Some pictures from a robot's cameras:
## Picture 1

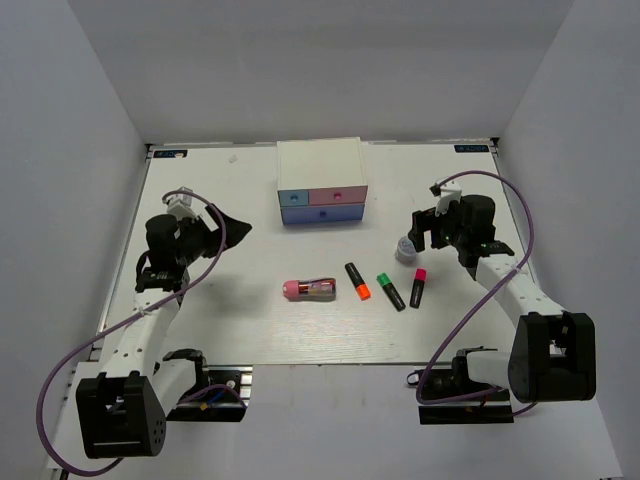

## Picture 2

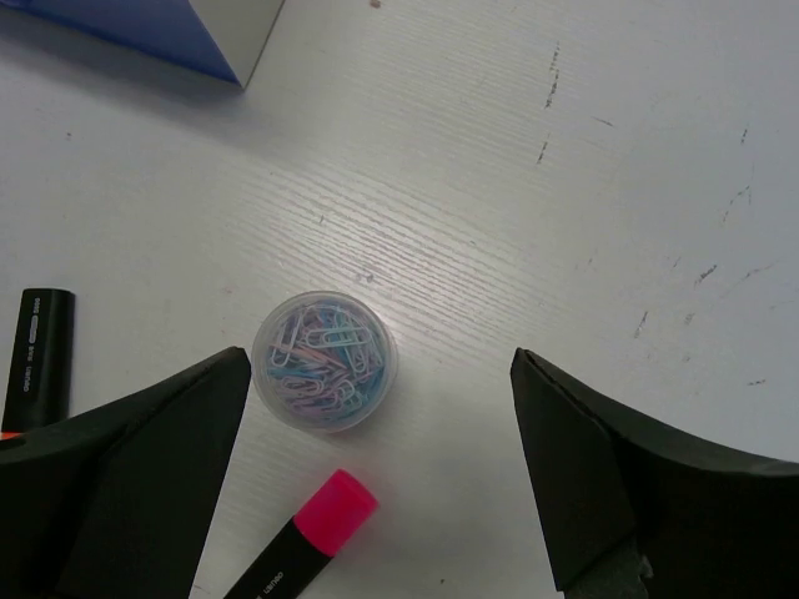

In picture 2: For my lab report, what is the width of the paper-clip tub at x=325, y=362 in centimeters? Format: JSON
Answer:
{"answer_cm": 6.2}
